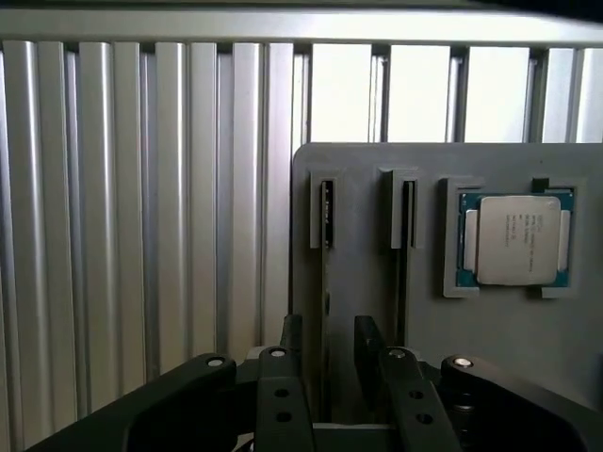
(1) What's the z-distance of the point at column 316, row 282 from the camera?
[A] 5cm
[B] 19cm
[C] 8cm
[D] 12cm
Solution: B
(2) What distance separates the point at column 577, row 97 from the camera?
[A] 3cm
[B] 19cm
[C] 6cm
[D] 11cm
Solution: B
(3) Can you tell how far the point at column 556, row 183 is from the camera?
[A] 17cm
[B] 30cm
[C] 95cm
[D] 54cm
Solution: A
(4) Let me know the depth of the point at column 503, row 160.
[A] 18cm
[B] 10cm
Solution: A
